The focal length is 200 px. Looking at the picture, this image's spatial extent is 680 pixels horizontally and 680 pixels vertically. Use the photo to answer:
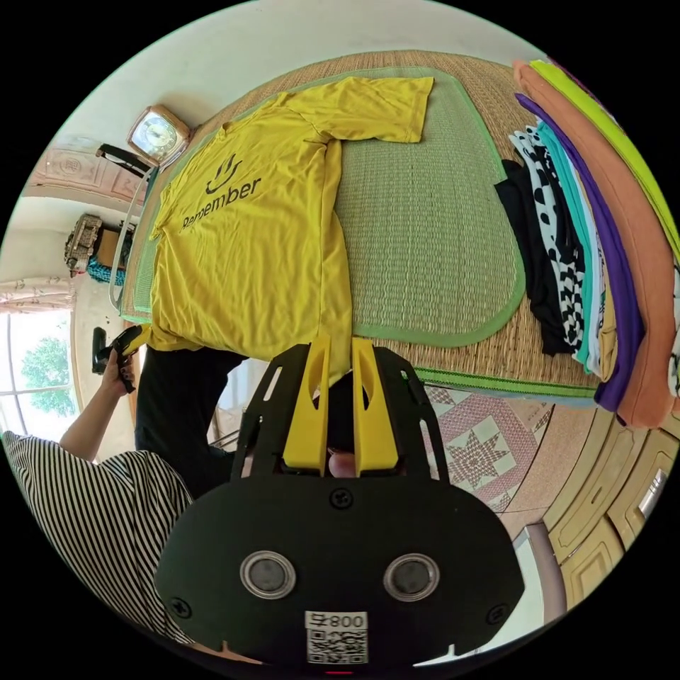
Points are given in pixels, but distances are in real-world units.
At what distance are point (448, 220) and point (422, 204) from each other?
0.040m

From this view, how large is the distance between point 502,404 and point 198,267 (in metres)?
1.139

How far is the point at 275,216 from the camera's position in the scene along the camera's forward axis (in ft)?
0.914

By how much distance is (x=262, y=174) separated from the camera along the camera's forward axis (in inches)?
11.53

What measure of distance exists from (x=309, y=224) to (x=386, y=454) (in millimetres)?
296

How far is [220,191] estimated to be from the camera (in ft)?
1.120

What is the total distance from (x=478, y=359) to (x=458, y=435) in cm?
76.2

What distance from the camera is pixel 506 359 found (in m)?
0.183

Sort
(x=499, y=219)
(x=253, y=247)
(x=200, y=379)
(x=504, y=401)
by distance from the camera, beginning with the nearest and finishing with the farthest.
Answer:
1. (x=499, y=219)
2. (x=253, y=247)
3. (x=200, y=379)
4. (x=504, y=401)

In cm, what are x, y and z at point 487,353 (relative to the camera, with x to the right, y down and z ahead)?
(16.6, 0.7, 19.2)

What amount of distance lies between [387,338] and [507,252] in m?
0.190

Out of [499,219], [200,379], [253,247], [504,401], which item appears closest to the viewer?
[499,219]

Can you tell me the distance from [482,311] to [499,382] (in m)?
0.086

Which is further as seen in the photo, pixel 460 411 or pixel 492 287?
pixel 460 411

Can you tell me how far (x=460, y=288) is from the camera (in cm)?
19.8

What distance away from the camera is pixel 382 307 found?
0.231 metres

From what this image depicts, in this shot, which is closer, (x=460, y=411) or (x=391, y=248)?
(x=391, y=248)

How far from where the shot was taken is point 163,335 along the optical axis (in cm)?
41.3

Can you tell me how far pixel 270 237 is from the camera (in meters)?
0.282

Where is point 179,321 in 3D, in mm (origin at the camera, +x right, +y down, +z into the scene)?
(-384, -60, 376)

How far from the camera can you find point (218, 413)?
4.484ft

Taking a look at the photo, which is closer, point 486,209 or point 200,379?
point 486,209

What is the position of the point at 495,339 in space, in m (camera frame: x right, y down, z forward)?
(0.177, -0.008, 0.189)
